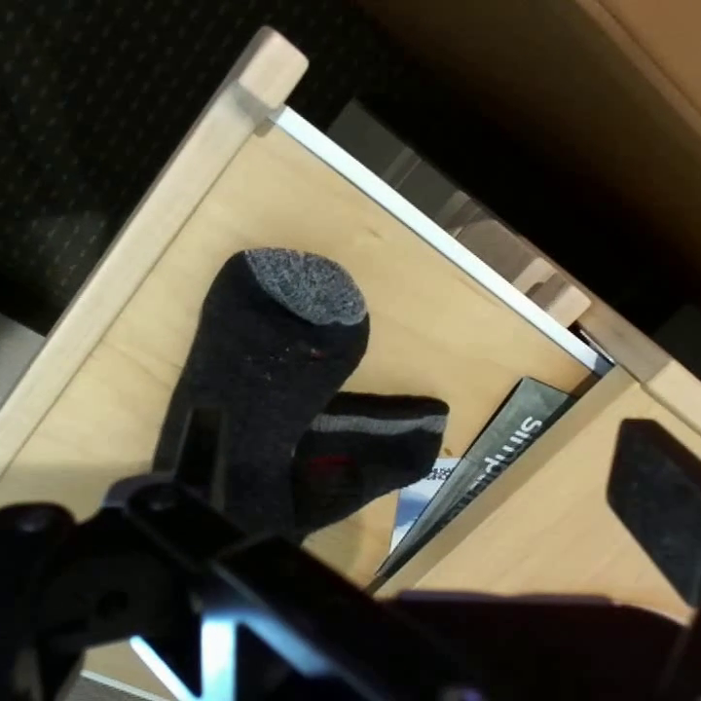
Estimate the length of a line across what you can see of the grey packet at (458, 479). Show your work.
Physical size ≈ 13.2 cm
Edges: (394, 544), (552, 386)
Apparent size = sqrt((552 - 394)^2 + (544 - 386)^2) = 223 px
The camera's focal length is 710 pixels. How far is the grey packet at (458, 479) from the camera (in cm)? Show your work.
Depth = focal length * physical size / apparent size = 710 * 13.2 / 223 = 42.0 cm
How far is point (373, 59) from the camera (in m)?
1.021
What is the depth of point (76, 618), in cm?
10.8
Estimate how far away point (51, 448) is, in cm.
37.2
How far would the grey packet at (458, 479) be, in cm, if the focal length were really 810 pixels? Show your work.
Depth = focal length * physical size / apparent size = 810 * 13.2 / 223 = 47.9 cm
